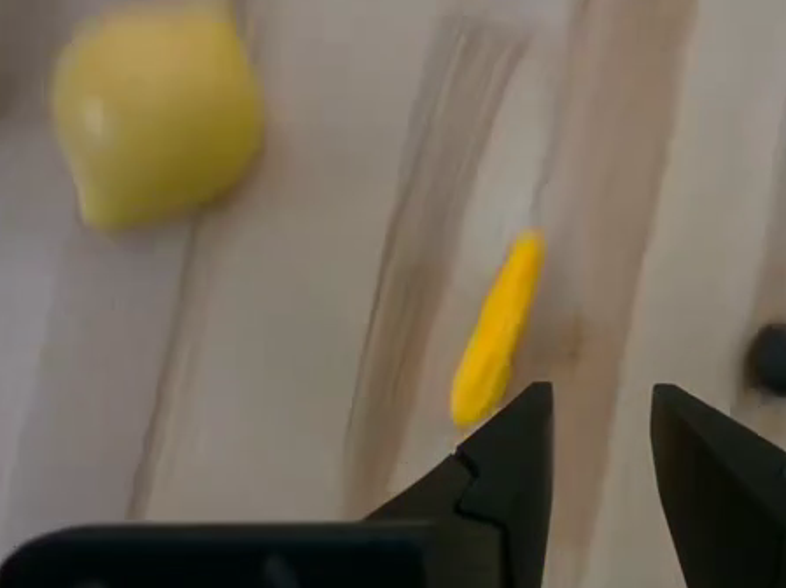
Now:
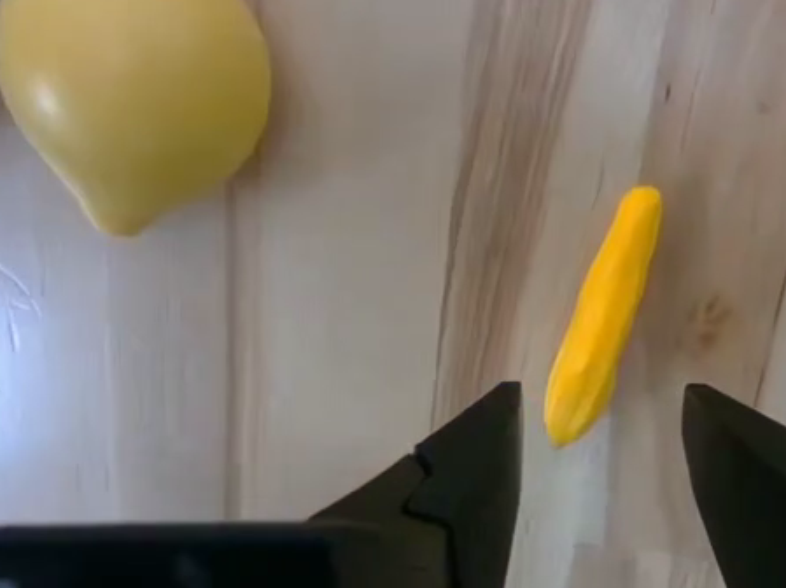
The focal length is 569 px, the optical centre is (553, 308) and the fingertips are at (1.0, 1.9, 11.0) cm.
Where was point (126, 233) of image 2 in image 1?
[107, 236]
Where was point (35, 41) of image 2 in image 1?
[93, 74]
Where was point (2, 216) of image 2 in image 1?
out of view
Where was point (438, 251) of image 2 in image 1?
[370, 275]
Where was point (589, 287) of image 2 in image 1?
[490, 304]
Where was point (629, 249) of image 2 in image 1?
[523, 274]
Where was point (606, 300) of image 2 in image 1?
[504, 311]
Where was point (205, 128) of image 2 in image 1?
[206, 156]
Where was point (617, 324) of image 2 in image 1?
[511, 330]
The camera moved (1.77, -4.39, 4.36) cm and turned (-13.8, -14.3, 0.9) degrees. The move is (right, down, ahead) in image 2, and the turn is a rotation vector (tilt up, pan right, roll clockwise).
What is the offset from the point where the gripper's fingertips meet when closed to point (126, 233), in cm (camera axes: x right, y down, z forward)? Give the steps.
Same point in image 1: (107, 236)
Lens distortion: small
With the camera's turn undone = (107, 236) rotated by (13.8, 14.3, -0.9) degrees = (284, 116)
Disparity in x = 284 - 126 = 158 px
Pixels from centre = 284 - 553 = -269 px
Depth = (focal length × move right - pixels from centre × move ahead) / disparity = (569 × 1.77 - (-269) × 4.36) / 158 = (1007.13 - (-1172.84)) / 158 = 2179.97 / 158 = 13.8 cm
Right of the camera = (x - centre x) × depth / focal length = (126 - 553) × 13.8 / 569 = -10.4 cm
Down from the camera = (y - centre y) × depth / focal length = (233 - 308) × 13.8 / 569 = -1.8 cm
From the fingertips = (right, down, depth) - fingertips = (-10.4, -1.8, 13.8) - (1.0, 1.9, 11.0) = (-11.4, -3.7, 2.8) cm
Would the fingertips close on that exact spot? no
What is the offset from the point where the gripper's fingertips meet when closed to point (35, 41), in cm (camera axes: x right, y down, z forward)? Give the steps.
Same point in image 1: (93, 74)
Lens distortion: small
With the camera's turn undone = (93, 74) rotated by (13.8, 14.3, -0.9) degrees = (248, -46)
Disparity in x = 248 - 35 = 213 px
Pixels from centre = 248 - 553 = -305 px
Depth = (focal length × move right - pixels from centre × move ahead) / disparity = (569 × 1.77 - (-305) × 4.36) / 213 = (1007.13 - (-1329.8)) / 213 = 2336.93 / 213 = 11.0 cm
Right of the camera = (x - centre x) × depth / focal length = (35 - 553) × 11.0 / 569 = -10.0 cm
Down from the camera = (y - centre y) × depth / focal length = (41 - 308) × 11.0 / 569 = -5.2 cm
From the fingertips = (right, down, depth) - fingertips = (-10.0, -5.2, 11.0) - (1.0, 1.9, 11.0) = (-11.0, -7.1, 0.0) cm
Would the fingertips close on that exact spot? no
